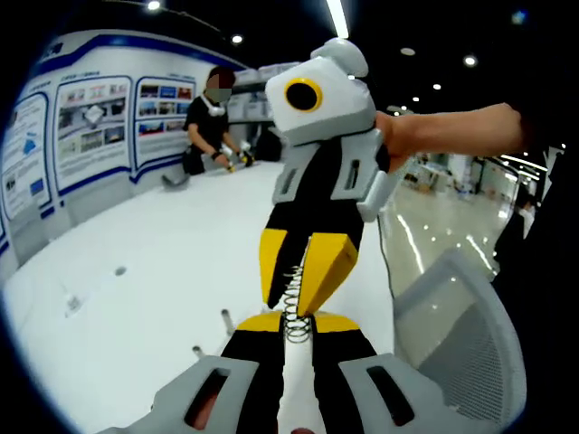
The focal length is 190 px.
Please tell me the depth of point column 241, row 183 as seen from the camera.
About 1.03 meters.
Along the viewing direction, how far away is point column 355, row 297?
About 0.34 meters.
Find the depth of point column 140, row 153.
About 1.56 meters.
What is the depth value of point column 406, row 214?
About 2.88 meters.
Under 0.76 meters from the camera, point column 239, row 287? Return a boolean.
True
